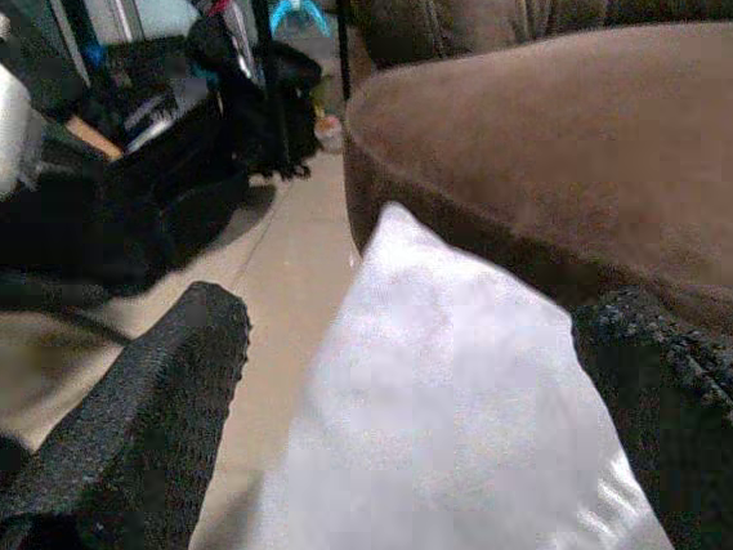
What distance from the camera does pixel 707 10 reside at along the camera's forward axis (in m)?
0.611

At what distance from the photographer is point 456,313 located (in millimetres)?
302

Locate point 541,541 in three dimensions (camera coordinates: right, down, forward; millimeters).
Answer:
(80, 122, 234)

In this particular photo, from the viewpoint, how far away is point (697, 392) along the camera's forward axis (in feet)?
0.222

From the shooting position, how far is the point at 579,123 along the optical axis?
12.87 inches

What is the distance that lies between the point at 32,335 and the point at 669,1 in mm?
1011

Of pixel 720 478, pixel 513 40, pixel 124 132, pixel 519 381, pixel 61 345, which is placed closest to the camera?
pixel 720 478

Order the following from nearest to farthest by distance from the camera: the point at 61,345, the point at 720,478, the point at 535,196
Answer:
the point at 720,478 → the point at 535,196 → the point at 61,345

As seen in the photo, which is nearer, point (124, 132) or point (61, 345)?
point (61, 345)

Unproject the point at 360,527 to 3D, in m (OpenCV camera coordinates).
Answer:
(-0.003, 0.136, 0.278)

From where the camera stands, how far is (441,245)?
34.7 centimetres

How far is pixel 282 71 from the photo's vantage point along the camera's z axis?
1.169m

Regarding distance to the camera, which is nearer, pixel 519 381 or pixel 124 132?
pixel 519 381

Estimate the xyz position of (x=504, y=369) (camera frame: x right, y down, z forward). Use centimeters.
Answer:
(7.3, 4.9, 27.2)

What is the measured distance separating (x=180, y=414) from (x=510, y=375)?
224mm

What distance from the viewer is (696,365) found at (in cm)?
7.0

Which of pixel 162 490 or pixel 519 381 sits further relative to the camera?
pixel 519 381

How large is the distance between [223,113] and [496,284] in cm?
96.9

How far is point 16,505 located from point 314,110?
1.270 metres

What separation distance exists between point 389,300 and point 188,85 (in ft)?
3.032

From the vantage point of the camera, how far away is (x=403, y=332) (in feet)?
1.014

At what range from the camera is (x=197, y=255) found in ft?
3.102

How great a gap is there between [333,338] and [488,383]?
0.378ft
